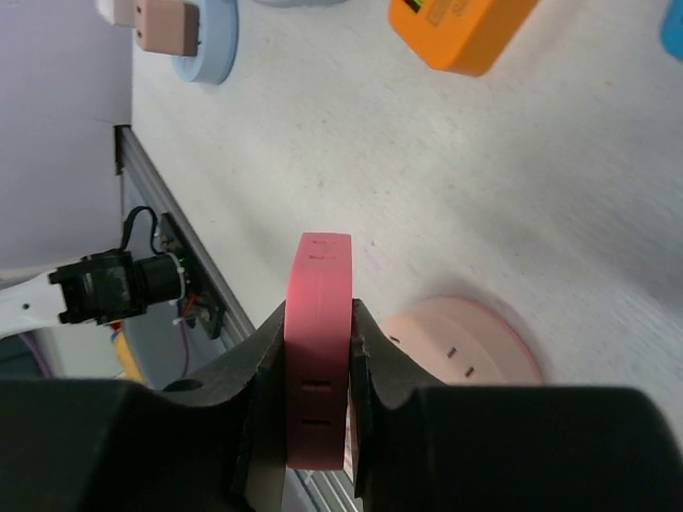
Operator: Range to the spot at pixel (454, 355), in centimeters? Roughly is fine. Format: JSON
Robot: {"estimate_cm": 21}
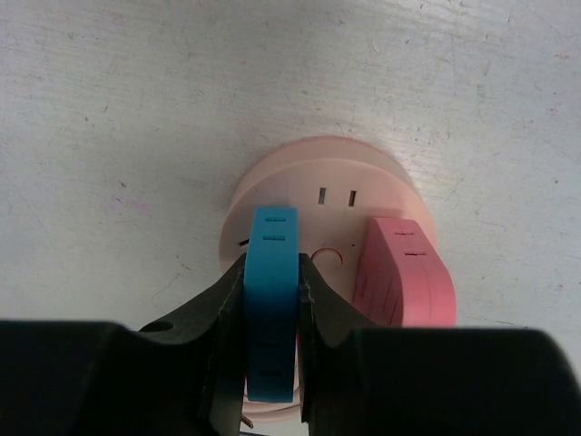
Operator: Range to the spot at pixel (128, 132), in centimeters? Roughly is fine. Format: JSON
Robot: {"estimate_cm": 17}
